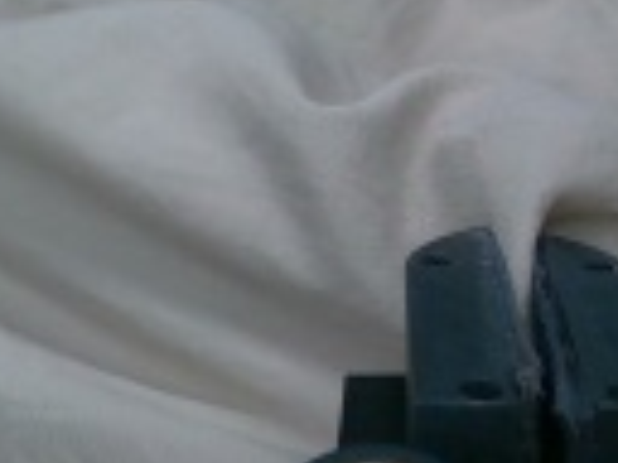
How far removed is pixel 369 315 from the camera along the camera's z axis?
5.32 inches

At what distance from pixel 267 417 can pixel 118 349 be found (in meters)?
0.03

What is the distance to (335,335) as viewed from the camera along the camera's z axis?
13.9 centimetres

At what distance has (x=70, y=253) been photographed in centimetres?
15.7

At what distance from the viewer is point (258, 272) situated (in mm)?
139

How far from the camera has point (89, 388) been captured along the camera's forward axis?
0.498 ft

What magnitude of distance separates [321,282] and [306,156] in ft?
0.06

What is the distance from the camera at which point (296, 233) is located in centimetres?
13.8

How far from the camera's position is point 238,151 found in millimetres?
147

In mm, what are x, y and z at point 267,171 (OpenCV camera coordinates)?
(-5, -8, 144)

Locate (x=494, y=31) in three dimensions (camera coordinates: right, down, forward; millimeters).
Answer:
(51, -54, 284)

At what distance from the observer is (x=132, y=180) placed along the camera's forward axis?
5.77 inches

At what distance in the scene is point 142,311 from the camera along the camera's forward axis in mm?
151

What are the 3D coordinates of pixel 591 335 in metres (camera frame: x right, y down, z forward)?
(0.024, 0.009, 0.088)
